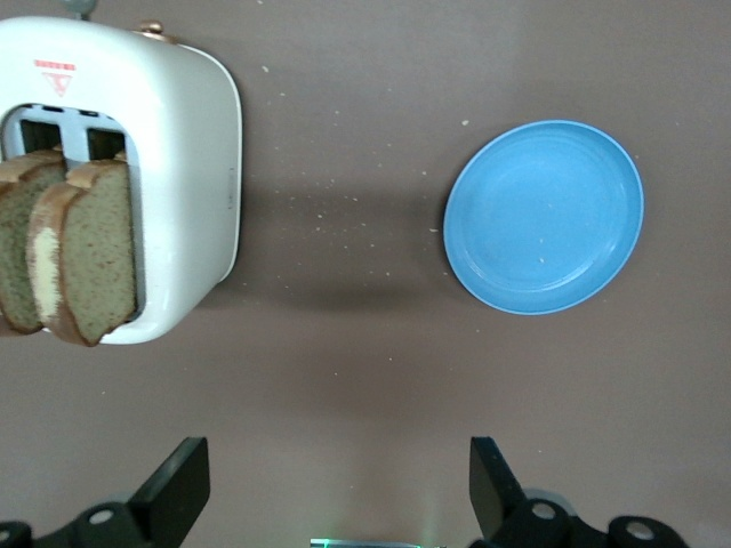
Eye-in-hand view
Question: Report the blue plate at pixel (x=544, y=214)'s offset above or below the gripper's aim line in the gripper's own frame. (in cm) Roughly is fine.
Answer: up: 10 cm

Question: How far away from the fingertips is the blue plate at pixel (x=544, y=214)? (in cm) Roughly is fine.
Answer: 37 cm

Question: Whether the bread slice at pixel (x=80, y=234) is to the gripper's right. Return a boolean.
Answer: false

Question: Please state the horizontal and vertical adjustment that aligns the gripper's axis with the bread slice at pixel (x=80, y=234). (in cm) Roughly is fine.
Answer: left: 15 cm, then up: 8 cm

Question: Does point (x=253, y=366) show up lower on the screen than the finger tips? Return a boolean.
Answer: false

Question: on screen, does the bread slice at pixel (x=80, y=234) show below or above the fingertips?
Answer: above

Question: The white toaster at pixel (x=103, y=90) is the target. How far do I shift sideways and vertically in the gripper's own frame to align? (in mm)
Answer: left: 153 mm, then up: 168 mm

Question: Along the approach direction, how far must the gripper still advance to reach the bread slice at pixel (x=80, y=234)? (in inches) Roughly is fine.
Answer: 4 in

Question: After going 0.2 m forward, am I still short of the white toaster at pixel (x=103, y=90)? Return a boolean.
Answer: false

